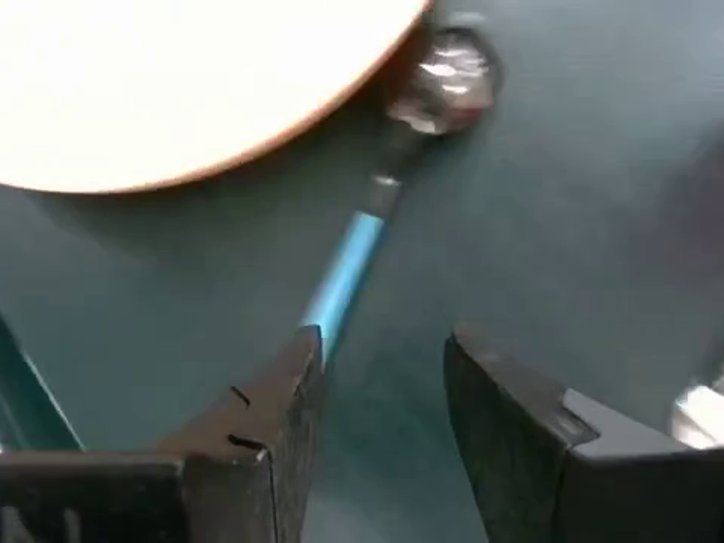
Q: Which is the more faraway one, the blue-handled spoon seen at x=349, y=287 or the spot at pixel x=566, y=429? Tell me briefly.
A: the blue-handled spoon seen at x=349, y=287
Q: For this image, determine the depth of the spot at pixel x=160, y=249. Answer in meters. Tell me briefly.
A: About 0.177 m.
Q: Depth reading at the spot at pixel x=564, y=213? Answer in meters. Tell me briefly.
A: It's about 0.162 m away.
